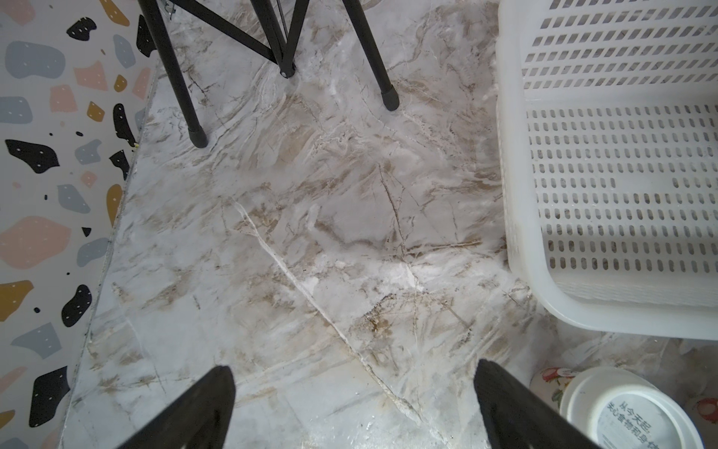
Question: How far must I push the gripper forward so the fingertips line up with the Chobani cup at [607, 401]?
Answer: 1.4 in

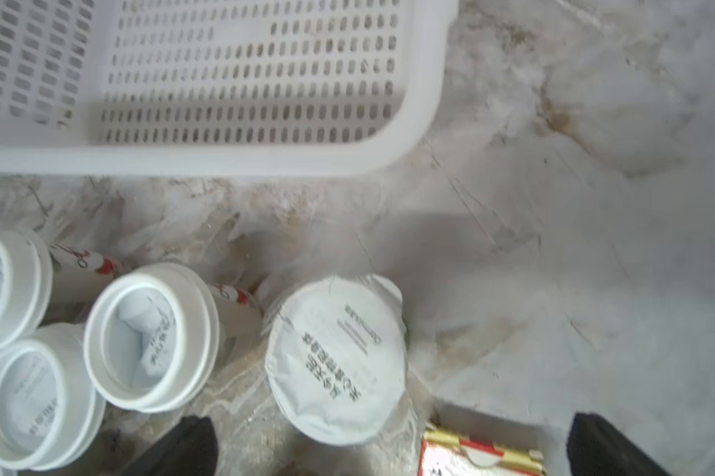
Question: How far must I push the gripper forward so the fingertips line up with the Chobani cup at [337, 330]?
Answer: 3.1 in

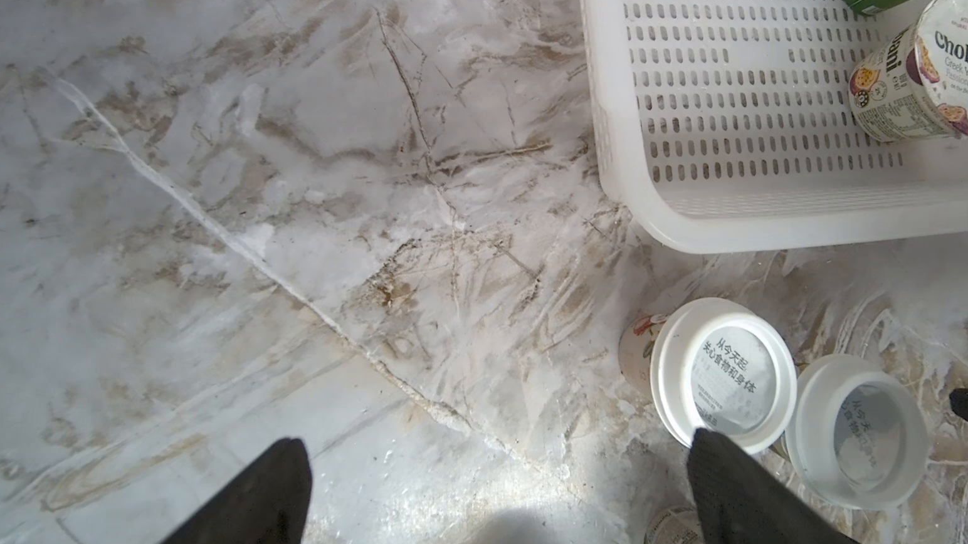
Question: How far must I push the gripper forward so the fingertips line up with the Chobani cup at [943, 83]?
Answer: 8.1 in

